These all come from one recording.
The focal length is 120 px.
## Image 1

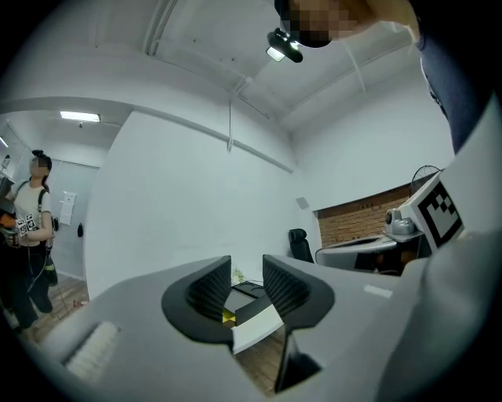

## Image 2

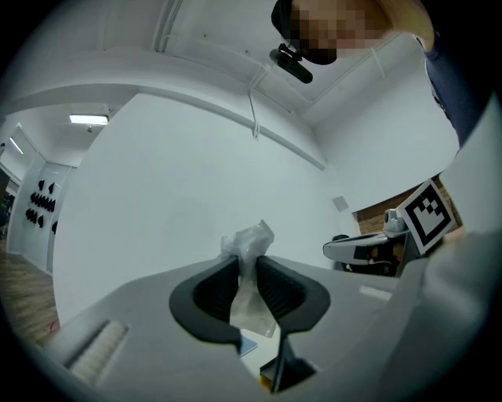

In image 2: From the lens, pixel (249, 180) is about 70.3 cm away.
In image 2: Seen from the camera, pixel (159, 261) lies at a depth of 33.1 cm.
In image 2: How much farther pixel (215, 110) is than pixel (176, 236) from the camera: 36.8 cm.
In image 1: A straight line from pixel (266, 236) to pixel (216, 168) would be 83.2 cm long.
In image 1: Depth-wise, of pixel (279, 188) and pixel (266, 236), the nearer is pixel (266, 236).
